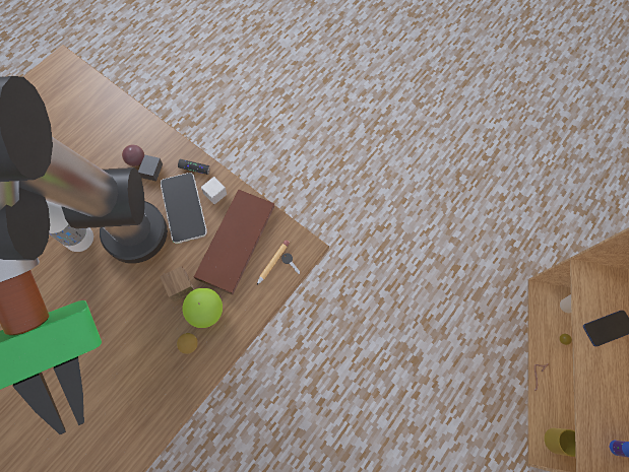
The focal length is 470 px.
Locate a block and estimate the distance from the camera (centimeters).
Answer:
(213, 190), 99.6 centimeters

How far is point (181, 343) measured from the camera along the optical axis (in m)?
0.883

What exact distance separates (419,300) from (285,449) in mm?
761

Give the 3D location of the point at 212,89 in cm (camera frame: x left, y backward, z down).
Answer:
(48.4, -218.6, -69.4)

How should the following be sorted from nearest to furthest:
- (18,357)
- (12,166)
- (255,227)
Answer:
(12,166) → (18,357) → (255,227)

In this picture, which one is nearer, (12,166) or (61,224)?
(12,166)

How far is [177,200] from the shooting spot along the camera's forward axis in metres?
1.013

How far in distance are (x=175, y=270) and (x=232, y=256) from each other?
0.388 ft

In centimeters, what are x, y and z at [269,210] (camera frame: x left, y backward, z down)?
(9.8, -100.5, -5.5)

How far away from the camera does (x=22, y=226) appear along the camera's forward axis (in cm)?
53.6

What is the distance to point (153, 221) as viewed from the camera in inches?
38.00

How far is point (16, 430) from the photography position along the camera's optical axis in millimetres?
848

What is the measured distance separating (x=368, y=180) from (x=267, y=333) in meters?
0.796

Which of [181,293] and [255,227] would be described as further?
[255,227]

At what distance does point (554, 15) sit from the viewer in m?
2.461

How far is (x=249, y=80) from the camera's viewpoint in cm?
221.5

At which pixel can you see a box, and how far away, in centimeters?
(235, 242), 97.6 centimeters

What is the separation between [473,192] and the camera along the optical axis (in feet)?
6.837

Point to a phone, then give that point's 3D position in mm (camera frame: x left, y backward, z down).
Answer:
(183, 208), at (287, -1008, -60)

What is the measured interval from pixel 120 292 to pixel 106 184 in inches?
12.36
